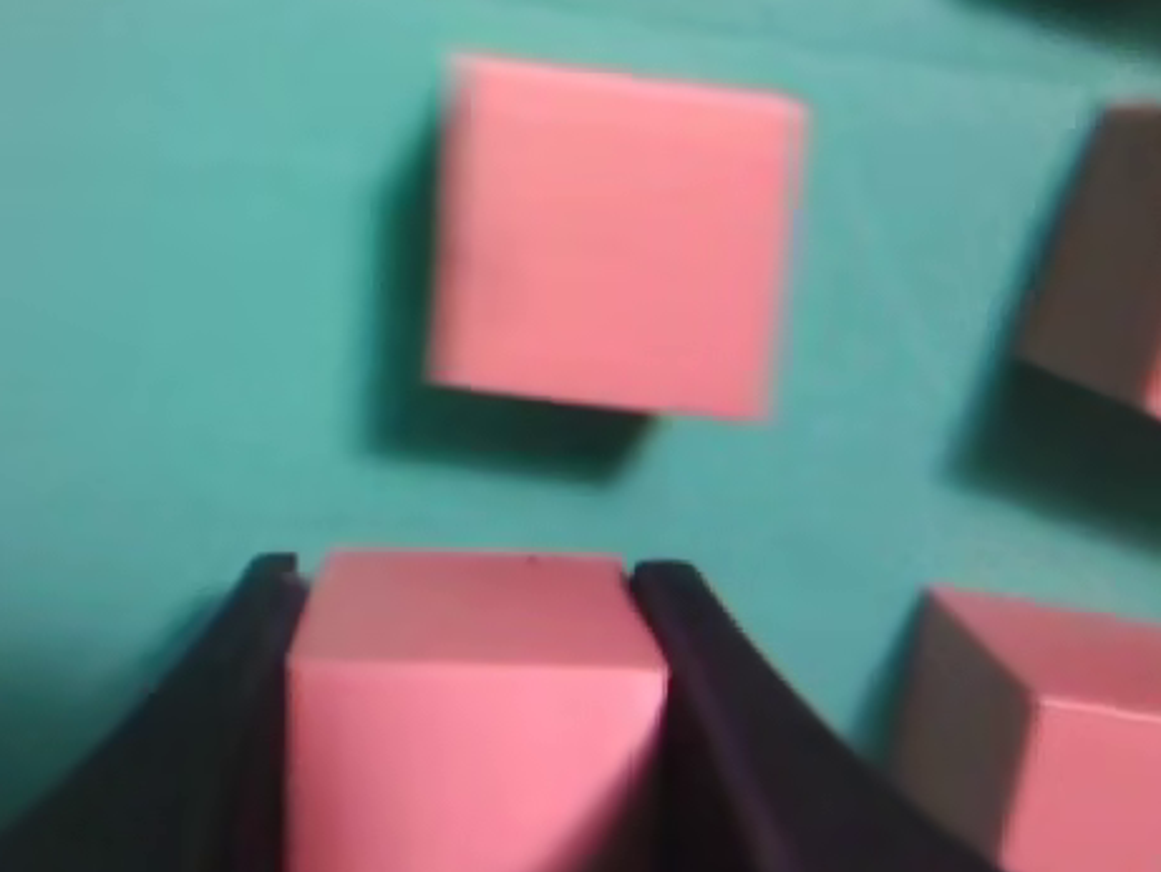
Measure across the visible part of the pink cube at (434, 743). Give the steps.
Real size ≈ 2.8 cm
Edges: (285, 741), (655, 747)
Size in pixels = √((655 - 285)² + (747 - 741)²) = 370 px
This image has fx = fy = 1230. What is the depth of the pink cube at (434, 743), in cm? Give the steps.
Distance from the camera = focal length · real size / size in pixels = 1230 · 2.8 / 370 = 9.3 cm
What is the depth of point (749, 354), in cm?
11.9
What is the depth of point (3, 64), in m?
0.14
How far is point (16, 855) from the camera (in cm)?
7.1
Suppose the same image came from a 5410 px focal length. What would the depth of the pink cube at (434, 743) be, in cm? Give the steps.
Distance from the camera = focal length · real size / size in pixels = 5410 · 2.8 / 370 = 40.9 cm
